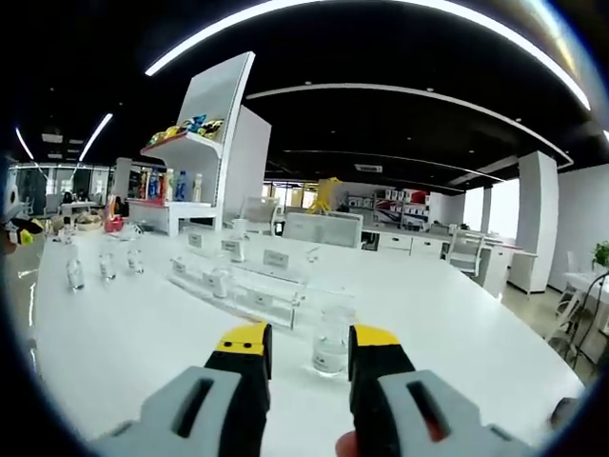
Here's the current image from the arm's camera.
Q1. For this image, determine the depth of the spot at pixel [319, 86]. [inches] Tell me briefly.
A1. Estimated at 93.0 inches.

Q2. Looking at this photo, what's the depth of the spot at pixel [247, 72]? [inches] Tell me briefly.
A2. Roughly 42.0 inches from the viewpoint.

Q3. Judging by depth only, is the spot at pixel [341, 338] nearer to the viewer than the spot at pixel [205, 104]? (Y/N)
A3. Y

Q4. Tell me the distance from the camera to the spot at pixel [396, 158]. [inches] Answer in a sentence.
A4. The spot at pixel [396, 158] sits about 186.3 inches away.

